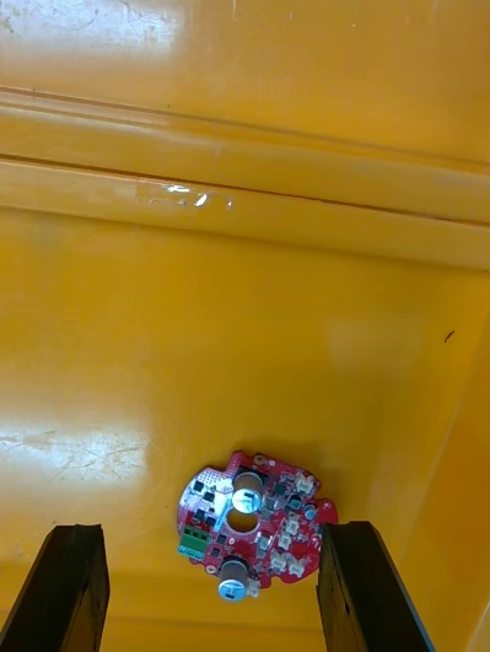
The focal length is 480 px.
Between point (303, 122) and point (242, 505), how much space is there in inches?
7.51

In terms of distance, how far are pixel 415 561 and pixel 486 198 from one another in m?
0.229

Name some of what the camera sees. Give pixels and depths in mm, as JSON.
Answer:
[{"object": "round red circuit board", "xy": [256, 522], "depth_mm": 276}]

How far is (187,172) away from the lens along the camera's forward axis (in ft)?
0.494

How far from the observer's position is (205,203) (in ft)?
0.506

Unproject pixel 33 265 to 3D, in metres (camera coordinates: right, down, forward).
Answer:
(-0.099, -0.028, 0.219)

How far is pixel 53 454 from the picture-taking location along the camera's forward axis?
25.9 centimetres

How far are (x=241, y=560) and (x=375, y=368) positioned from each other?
137 mm

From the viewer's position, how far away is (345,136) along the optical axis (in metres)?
0.212

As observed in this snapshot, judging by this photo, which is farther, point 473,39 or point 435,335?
point 435,335

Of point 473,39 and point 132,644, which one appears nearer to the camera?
point 473,39

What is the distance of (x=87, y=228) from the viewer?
0.215 meters

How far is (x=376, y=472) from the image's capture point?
28.3cm

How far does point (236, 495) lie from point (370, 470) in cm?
8.1

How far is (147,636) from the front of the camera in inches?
12.08

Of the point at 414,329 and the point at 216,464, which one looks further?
the point at 216,464

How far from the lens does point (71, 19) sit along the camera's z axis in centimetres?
18.4

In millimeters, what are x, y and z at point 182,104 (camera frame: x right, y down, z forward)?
(-27, -94, 200)
